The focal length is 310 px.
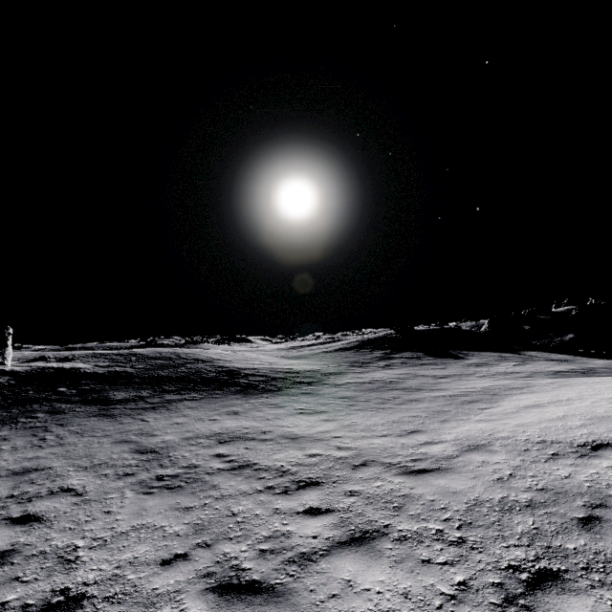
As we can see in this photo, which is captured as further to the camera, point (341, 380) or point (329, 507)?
point (341, 380)

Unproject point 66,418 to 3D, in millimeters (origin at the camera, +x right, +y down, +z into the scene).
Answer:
(-10476, 4914, 13383)

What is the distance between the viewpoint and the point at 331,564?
4.10m

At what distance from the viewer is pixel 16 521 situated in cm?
602

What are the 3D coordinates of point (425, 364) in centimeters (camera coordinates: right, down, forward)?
(885, 437, 2273)

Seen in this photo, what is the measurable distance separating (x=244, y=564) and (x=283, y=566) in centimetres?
59

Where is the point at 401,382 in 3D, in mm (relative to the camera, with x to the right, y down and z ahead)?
(5291, 4280, 17016)

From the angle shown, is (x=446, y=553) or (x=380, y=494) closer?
(x=446, y=553)

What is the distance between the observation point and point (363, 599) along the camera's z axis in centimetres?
347

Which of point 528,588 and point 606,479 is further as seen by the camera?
point 606,479

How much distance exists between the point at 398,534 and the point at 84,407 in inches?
625

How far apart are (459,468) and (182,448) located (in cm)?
765

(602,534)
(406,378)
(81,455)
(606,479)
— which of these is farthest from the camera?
(406,378)

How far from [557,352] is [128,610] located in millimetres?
33566

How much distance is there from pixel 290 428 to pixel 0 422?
42.0 ft

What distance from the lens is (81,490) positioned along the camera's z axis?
7137 mm

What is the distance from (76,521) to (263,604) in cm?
458

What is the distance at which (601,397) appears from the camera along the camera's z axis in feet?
30.0

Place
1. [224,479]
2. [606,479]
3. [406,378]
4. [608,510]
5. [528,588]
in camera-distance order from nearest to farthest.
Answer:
[528,588] → [608,510] → [606,479] → [224,479] → [406,378]

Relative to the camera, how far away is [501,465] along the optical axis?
6.06 m

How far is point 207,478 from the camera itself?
23.9 feet

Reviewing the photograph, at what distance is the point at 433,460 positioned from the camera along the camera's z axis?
694 centimetres

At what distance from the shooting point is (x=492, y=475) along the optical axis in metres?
5.69
